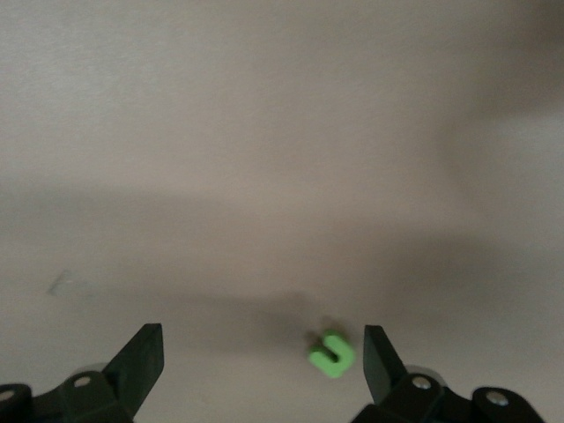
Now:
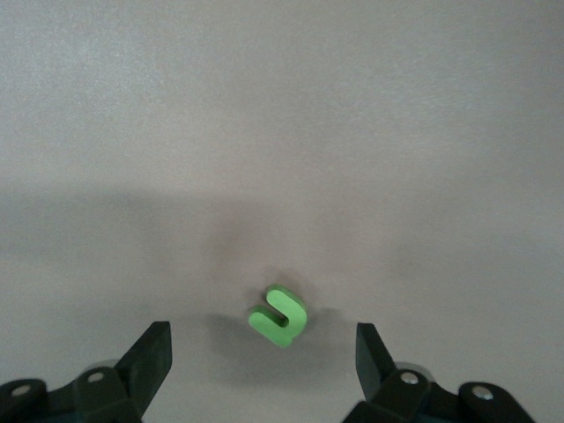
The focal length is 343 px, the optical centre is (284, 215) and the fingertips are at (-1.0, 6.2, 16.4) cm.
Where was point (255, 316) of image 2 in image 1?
[313, 355]
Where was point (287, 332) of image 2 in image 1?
[339, 366]
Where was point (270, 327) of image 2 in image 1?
[325, 363]
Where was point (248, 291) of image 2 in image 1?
[306, 333]
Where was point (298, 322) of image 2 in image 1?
[348, 359]
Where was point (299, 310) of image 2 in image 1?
[350, 350]
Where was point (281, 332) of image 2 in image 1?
[334, 366]
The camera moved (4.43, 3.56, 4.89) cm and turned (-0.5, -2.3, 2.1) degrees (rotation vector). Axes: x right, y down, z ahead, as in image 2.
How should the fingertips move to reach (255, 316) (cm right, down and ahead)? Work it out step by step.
Match in image 1: (313, 355)
Lens distortion: small
Without the rotation = (313, 355) rotated by (0.5, 2.3, -2.1) degrees = (332, 351)
Shift in x = 332 − 255 = 77 px
Pixels from centre = 332 − 284 = 48 px
Depth = (focal length × move right − pixels from centre × move ahead) ÷ shift = (343 × 4.43 − 48 × 4.89) ÷ 77 = (1519.49 − 234.72) ÷ 77 = 1284.77 ÷ 77 = 16.7 cm
Right of the camera = (x − centre x) × depth ÷ focal length = (255 − 284) × 16.7 ÷ 343 = -1.4 cm
Down from the camera = (y − centre y) × depth ÷ focal length = (316 − 215) × 16.7 ÷ 343 = 4.9 cm
From the fingertips = (right, down, depth) − fingertips = (-1.4, 4.9, 16.7) − (-1.0, 6.2, 16.4) = (-0.4, -1.3, 0.3) cm
Between the fingers? maybe
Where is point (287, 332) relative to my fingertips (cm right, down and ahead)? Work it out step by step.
Match in image 1: (339, 366)
Lens distortion: small
Without the rotation = (339, 366) rotated by (0.5, 2.3, -2.1) degrees = (358, 361)
Shift in x = 358 − 287 = 71 px
Pixels from centre = 358 − 284 = 74 px
Depth = (focal length × move right − pixels from centre × move ahead) ÷ shift = (343 × 4.43 − 74 × 4.89) ÷ 71 = (1519.49 − 361.86) ÷ 71 = 1157.63 ÷ 71 = 16.3 cm
Right of the camera = (x − centre x) × depth ÷ focal length = (287 − 284) × 16.3 ÷ 343 = 0.1 cm
Down from the camera = (y − centre y) × depth ÷ focal length = (332 − 215) × 16.3 ÷ 343 = 5.6 cm
From the fingertips = (right, down, depth) − fingertips = (0.1, 5.6, 16.3) − (-1.0, 6.2, 16.4) = (1.1, -0.6, -0.1) cm
Between the fingers? yes
